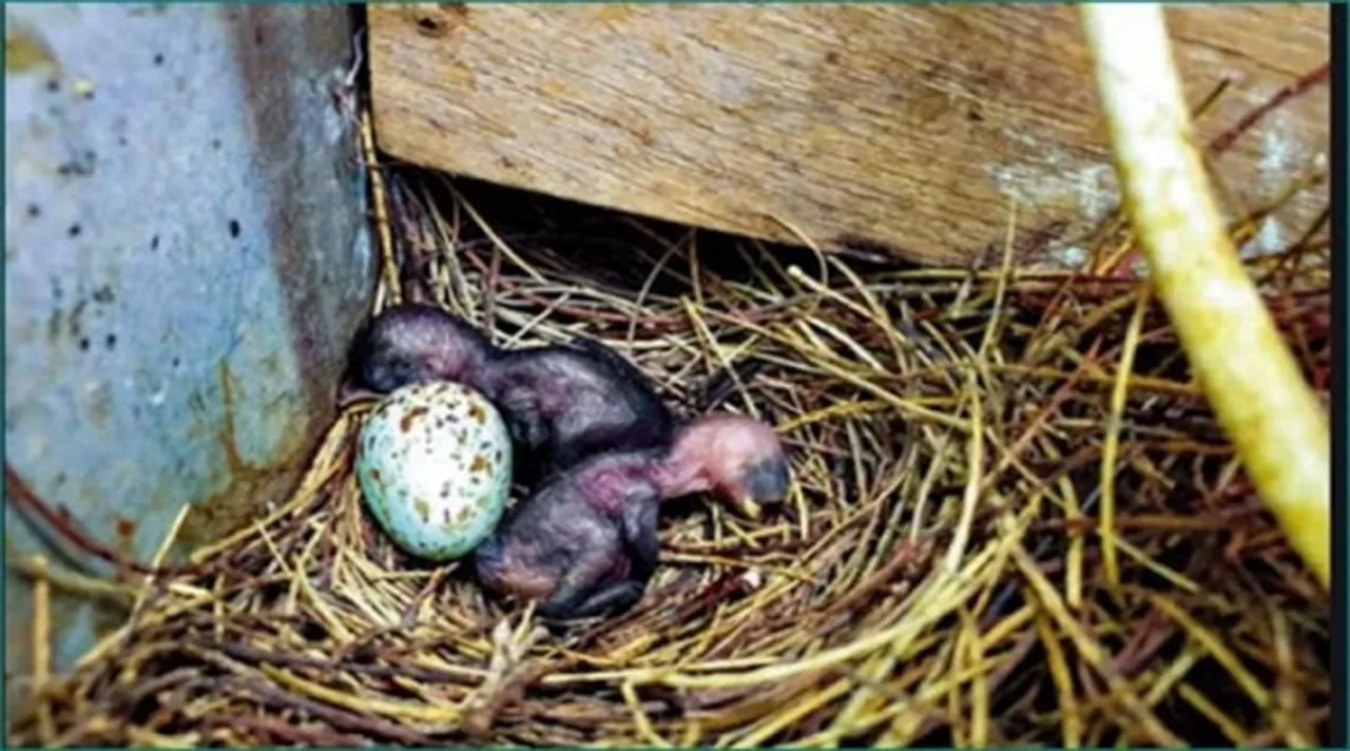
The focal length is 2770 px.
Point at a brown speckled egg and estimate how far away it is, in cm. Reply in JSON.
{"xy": [435, 467], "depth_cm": 41.9}
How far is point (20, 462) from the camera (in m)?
0.358
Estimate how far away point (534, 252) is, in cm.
46.5
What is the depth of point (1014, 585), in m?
0.380
